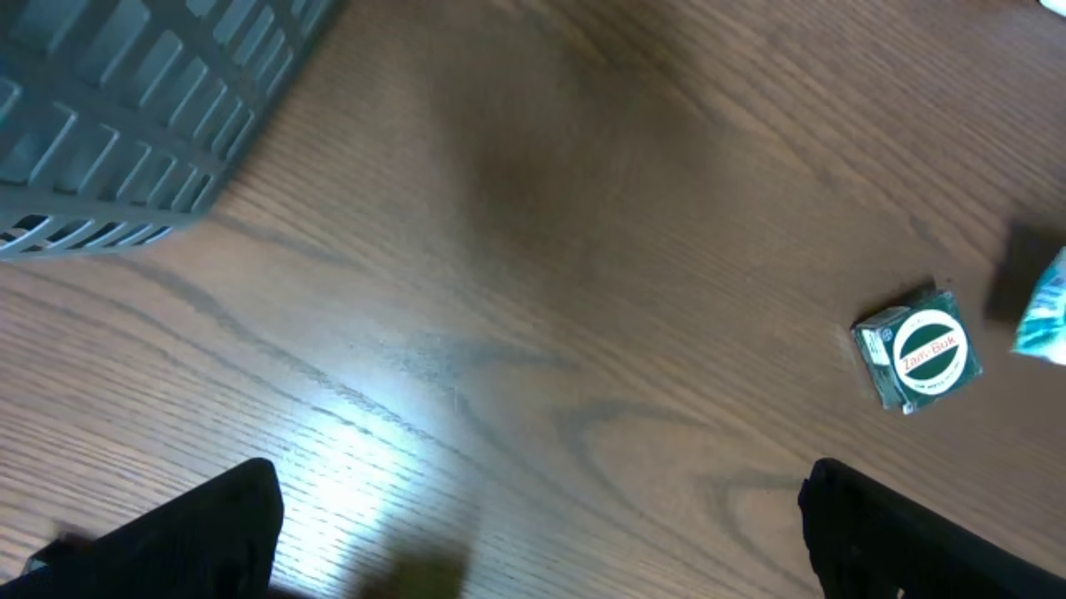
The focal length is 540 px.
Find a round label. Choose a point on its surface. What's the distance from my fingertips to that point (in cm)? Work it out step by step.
Where the fingertips would meet: pixel (531, 492), depth: about 9.5 cm
Round label: pixel (930, 348), depth: about 35.3 cm
Forward = object depth - fingertip depth = 35.3 - 9.5 = 25.8 cm
Right of the fingertips: about 26.0 cm
Down from the fingertips: about -0.2 cm
Total distance = sqrt(forward^2 + right^2 + down^2) = sqrt(25.8^2 + 26.0^2 + (-0.2)^2) = 36.6 cm
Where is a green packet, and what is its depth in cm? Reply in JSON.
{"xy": [1041, 330], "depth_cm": 34.6}
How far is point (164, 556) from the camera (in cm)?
7.1
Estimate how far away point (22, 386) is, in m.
0.295
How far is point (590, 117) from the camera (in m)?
0.340
